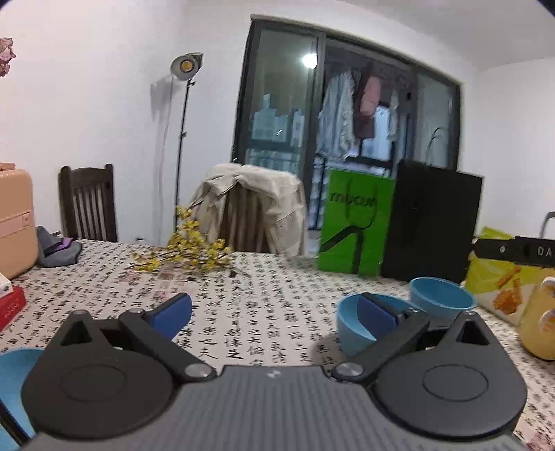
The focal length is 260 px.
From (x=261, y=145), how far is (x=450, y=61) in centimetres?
242.3

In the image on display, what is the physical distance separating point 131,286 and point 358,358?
0.536m

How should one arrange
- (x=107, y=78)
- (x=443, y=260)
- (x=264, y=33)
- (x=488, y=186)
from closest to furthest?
1. (x=443, y=260)
2. (x=107, y=78)
3. (x=264, y=33)
4. (x=488, y=186)

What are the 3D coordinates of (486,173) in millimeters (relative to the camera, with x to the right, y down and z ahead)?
(2470, -670, 2236)

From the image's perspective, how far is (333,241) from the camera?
27.24 inches

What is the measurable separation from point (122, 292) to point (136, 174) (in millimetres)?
1305

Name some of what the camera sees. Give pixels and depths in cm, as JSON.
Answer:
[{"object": "calligraphy-print tablecloth", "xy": [243, 294], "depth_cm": 52.8}]

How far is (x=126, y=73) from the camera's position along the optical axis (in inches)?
42.10

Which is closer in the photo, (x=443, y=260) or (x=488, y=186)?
(x=443, y=260)

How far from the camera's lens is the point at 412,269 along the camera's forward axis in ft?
2.160

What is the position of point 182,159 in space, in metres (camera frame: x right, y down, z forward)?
(-0.672, -0.523, 1.758)

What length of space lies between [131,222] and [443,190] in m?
1.660

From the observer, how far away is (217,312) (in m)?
0.446

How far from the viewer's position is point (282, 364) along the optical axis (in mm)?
331

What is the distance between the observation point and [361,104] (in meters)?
2.559

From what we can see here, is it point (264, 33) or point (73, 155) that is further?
point (264, 33)

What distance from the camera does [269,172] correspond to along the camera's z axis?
1375 mm

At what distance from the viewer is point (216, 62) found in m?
1.742
